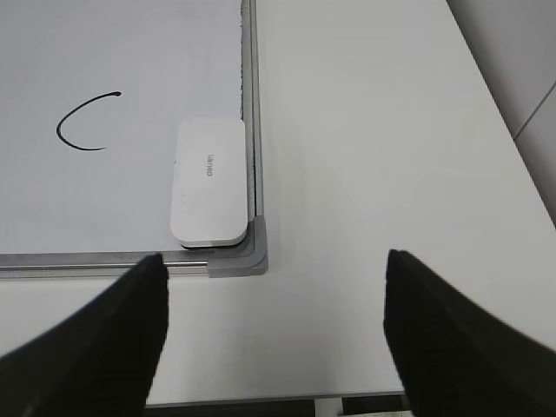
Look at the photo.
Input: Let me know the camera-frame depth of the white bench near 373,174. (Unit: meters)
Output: 0.418
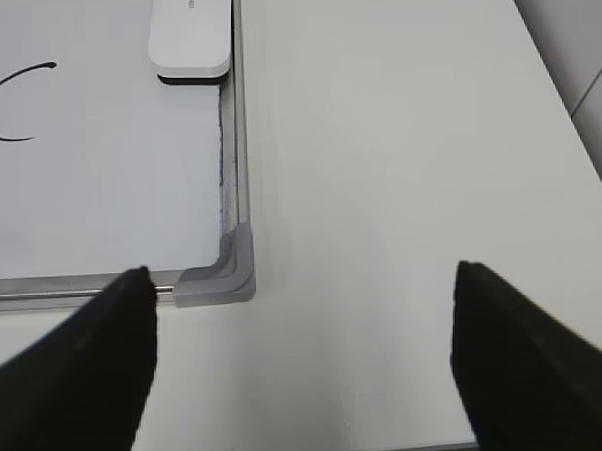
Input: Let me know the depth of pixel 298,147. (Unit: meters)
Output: 0.425
